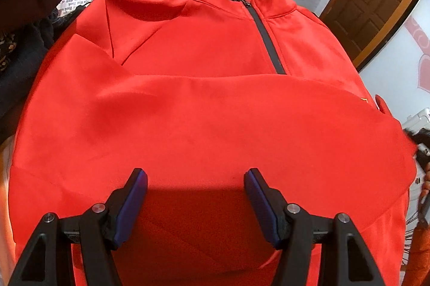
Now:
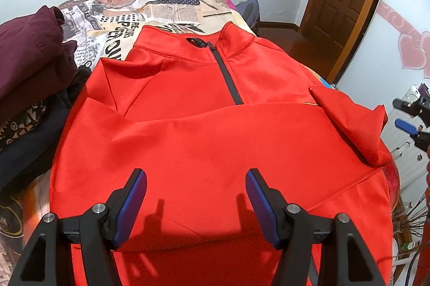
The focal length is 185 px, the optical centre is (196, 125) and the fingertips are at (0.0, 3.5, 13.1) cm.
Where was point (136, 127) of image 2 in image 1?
[136, 81]
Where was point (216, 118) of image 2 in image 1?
[249, 86]
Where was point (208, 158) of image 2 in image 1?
[229, 137]
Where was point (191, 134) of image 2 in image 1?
[213, 101]
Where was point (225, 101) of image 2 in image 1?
[263, 66]
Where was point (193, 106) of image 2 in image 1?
[220, 65]
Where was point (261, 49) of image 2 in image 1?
[304, 20]
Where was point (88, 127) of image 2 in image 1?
[66, 75]
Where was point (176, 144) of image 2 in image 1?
[192, 113]
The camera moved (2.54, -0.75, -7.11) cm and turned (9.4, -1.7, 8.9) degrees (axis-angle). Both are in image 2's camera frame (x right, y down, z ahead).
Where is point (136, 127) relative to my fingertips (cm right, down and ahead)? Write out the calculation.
Same point in image 1: (136, 81)
Lens distortion: small
With the camera's turn undone = (136, 81) rotated by (-9.4, 1.7, -8.9) degrees = (140, 121)
Parallax in y = 121 - 127 = -6 px, too small to triangulate
Depth ≈ 23.1 cm
Right of the camera ≈ -7.8 cm
Down from the camera ≈ 0.2 cm
From the fingertips = (right, down, depth) - fingertips = (-7.8, 0.2, 23.1) - (0.0, 3.5, 13.1) = (-7.8, -3.3, 10.0) cm
Would the fingertips close on that exact spot? no
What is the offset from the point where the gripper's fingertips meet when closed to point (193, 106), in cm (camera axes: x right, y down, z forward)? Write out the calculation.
Same point in image 1: (220, 65)
Lens distortion: small
With the camera's turn undone = (220, 65) rotated by (-9.4, 1.7, -8.9) degrees = (218, 94)
Parallax in x = 218 - 193 = 25 px
Pixels from centre = 218 - 196 = 22 px
Depth = (focal length × move right - pixels from centre × move ahead) / parallax = (185 × 2.54 - 22 × (-7.11)) / 25 = (469.9 - (-156.42)) / 25 = 626.32 / 25 = 25.1 cm
Right of the camera = (x - centre x) × depth / focal length = (193 - 196) × 25.1 / 185 = -0.4 cm
Down from the camera = (y - centre y) × depth / focal length = (106 - 125) × 25.1 / 185 = -2.6 cm
From the fingertips = (right, down, depth) - fingertips = (-0.4, -2.6, 25.1) - (0.0, 3.5, 13.1) = (-0.4, -6.1, 12.0) cm
Would the fingertips close on that exact spot? no
